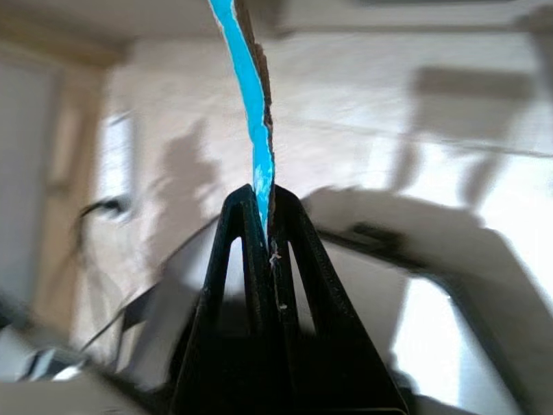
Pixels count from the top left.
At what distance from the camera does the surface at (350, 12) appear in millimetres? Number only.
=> 685
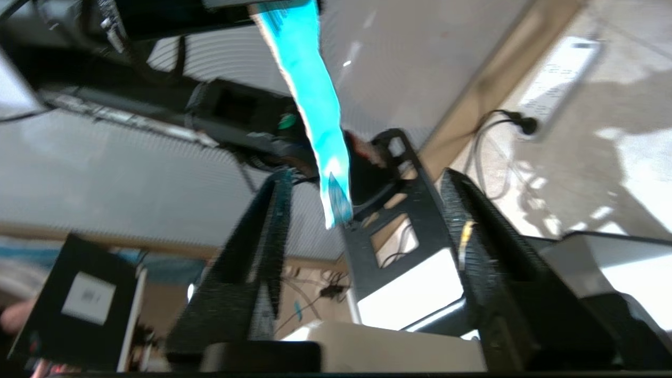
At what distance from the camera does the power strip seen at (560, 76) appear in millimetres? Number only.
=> 773
